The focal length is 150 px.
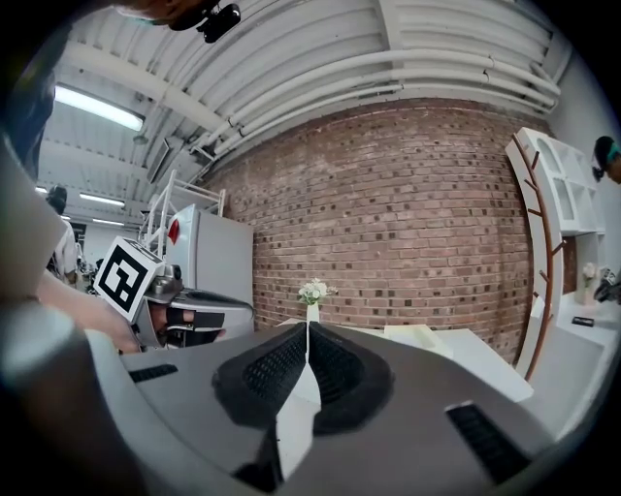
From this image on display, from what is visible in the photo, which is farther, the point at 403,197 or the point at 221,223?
the point at 221,223

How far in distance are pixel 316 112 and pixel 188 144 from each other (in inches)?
66.95

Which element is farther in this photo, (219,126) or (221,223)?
(219,126)

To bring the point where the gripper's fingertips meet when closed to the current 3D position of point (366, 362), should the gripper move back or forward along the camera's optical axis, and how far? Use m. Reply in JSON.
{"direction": "back", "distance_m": 0.052}

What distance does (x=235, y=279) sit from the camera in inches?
38.99

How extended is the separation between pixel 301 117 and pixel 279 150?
0.396 metres

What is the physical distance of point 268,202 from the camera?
1.233m

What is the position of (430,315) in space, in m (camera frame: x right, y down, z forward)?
(0.702, 0.388, 0.667)

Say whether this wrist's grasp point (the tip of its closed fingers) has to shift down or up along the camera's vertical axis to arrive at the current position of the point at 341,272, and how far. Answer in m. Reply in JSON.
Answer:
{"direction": "down", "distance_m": 0.101}

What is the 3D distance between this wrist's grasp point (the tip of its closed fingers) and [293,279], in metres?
0.979

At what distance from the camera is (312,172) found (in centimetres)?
107.2

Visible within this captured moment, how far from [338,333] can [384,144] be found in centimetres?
122.5

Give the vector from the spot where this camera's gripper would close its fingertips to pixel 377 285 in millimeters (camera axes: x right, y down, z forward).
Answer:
(417, 167, 715)

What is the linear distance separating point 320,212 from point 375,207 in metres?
0.369

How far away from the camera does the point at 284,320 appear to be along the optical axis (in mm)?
1063

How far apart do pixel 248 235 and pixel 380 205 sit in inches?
39.35

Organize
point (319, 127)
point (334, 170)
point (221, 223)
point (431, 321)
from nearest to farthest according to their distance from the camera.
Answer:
point (431, 321)
point (221, 223)
point (334, 170)
point (319, 127)

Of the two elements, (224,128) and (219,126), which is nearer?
(224,128)

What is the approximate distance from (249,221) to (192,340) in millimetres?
1292

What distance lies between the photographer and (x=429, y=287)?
0.692 meters

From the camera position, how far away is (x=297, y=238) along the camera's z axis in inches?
42.51

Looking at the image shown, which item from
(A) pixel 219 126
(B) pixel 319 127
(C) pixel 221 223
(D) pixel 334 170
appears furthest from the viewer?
(A) pixel 219 126

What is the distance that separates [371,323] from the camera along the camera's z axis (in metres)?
0.812

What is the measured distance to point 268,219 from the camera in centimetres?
121.4

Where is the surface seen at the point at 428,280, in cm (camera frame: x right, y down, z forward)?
(68.2, 18.2, 69.9)

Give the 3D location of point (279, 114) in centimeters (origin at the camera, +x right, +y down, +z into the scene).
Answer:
(-26.6, -119.9, 102.1)

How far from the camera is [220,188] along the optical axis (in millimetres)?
1620
